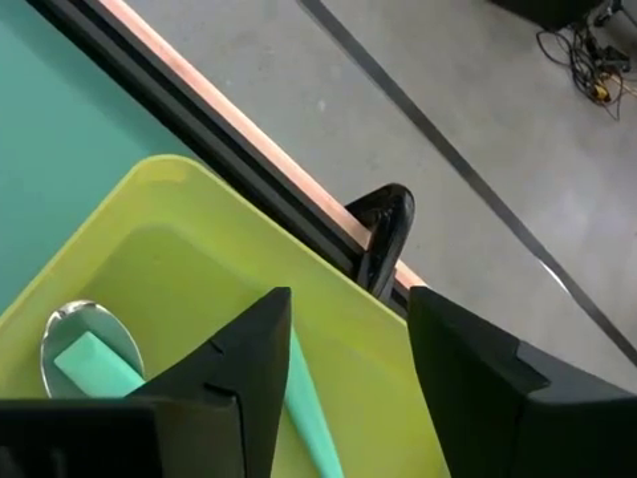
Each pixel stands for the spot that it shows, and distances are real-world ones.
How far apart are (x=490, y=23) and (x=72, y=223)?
2.164 m

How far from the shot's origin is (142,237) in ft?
0.710

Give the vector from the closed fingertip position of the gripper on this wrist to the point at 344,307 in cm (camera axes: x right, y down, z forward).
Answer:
(0.3, 1.6, 11.4)

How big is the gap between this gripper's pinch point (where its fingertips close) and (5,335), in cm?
12.7

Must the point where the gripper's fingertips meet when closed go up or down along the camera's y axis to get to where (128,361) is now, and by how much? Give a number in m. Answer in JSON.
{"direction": "down", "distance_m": 0.038}

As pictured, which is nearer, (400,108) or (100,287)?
(100,287)

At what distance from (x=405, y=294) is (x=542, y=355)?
0.201 metres

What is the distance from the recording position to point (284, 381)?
0.307 feet

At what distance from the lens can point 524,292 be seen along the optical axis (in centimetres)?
158.9

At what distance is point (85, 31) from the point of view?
0.731 ft

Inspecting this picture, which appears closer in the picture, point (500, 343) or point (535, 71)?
point (500, 343)

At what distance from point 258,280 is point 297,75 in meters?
1.236

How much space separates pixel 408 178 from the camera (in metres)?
1.458

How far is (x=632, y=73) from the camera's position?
2455 mm

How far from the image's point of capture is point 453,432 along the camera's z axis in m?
0.081

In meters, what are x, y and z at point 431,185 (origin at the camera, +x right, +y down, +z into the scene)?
(0.394, -0.187, 1.501)

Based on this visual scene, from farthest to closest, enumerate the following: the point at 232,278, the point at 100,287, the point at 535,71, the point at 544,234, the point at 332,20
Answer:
the point at 535,71 → the point at 544,234 → the point at 332,20 → the point at 232,278 → the point at 100,287

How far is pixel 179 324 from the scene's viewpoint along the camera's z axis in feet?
0.710

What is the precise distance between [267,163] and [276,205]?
0.024 meters

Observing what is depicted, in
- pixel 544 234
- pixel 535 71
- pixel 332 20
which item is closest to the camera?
pixel 332 20

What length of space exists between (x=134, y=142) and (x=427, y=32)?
1751 millimetres

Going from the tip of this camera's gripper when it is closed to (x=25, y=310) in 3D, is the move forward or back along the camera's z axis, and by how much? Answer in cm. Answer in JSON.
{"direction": "forward", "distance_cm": 4.0}

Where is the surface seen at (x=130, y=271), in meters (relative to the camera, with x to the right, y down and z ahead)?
(-0.092, 0.016, 0.212)

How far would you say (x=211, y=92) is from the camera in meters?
0.251

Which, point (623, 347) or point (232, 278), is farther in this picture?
point (623, 347)

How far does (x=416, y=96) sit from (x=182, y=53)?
0.837 m

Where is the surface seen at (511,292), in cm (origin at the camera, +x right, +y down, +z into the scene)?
(70.0, 19.5, 155.9)
